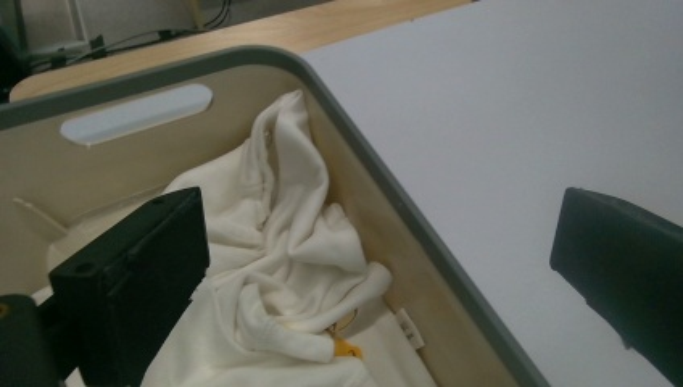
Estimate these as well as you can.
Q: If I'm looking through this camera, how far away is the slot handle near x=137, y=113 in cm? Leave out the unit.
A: 29.9
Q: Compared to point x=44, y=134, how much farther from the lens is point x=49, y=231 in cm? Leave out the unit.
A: 3.5
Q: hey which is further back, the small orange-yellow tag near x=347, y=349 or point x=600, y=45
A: point x=600, y=45
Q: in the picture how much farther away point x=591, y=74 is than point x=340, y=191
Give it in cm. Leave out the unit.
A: 15.7
